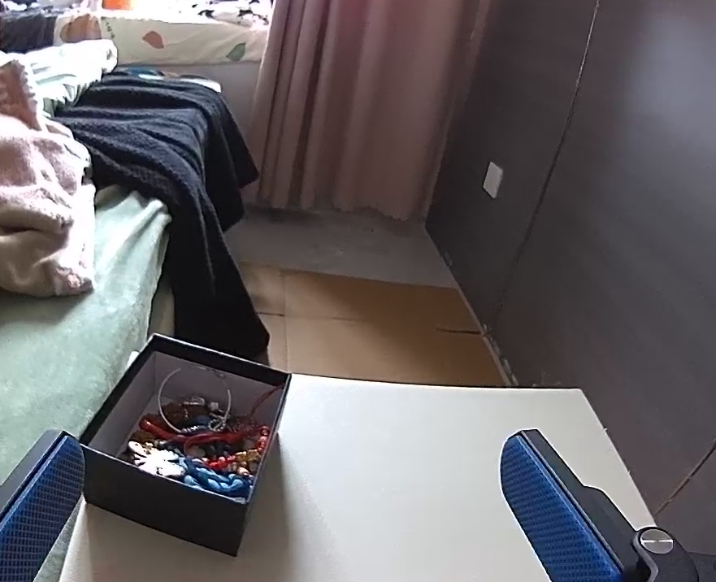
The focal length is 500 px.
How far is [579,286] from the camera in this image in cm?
99.3

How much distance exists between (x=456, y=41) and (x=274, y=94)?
24.75 inches

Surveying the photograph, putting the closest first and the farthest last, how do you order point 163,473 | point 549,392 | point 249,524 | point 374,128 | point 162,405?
1. point 163,473
2. point 249,524
3. point 162,405
4. point 549,392
5. point 374,128

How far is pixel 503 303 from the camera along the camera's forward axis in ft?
4.245

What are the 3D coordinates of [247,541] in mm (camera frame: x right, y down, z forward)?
(-63, 154, 274)

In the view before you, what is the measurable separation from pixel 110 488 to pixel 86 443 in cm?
3.0

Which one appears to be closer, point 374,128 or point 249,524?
point 249,524

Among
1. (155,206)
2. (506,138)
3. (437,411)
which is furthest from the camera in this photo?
(506,138)

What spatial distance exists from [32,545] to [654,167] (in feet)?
3.226

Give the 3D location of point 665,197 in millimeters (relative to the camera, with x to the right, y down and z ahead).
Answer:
(554, -160, 761)

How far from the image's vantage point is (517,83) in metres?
1.286

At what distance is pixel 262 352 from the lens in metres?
1.096

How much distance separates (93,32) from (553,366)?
1.688 m

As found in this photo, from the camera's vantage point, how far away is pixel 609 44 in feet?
2.933

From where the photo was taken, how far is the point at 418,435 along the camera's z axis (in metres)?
0.390

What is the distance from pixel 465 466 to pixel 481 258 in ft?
3.697

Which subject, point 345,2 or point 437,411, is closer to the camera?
point 437,411

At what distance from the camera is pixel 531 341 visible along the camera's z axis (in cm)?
114.4

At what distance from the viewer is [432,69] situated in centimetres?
150.6

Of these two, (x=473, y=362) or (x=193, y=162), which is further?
(x=473, y=362)

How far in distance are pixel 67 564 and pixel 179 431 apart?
0.388 feet

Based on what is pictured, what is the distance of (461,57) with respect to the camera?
1529mm

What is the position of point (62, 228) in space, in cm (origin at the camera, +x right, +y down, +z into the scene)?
(-30.3, -6.5, 45.1)
